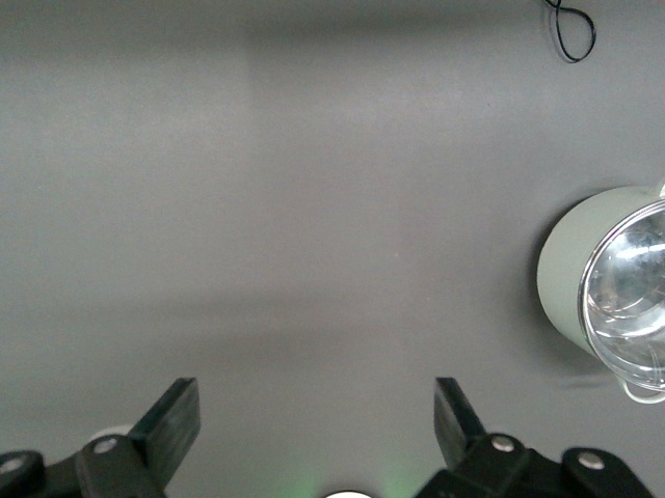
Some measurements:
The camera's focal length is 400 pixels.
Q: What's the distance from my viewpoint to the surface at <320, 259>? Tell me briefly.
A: The surface at <320, 259> sits 61.8 centimeters from the camera.
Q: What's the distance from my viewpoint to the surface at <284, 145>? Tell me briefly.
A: The surface at <284, 145> sits 58.4 centimeters from the camera.
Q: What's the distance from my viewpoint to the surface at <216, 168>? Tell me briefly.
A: The surface at <216, 168> sits 59.3 centimeters from the camera.
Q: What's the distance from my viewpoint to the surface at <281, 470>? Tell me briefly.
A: The surface at <281, 470> sits 69.7 centimeters from the camera.
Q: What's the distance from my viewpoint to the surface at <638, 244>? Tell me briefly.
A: The surface at <638, 244> sits 53.5 centimeters from the camera.
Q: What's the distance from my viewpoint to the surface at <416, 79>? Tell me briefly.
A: The surface at <416, 79> sits 56.1 centimeters from the camera.
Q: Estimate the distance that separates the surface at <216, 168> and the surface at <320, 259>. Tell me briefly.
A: The surface at <216, 168> and the surface at <320, 259> are 20.6 centimeters apart.
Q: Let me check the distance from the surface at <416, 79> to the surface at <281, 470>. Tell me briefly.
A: The surface at <416, 79> and the surface at <281, 470> are 67.2 centimeters apart.
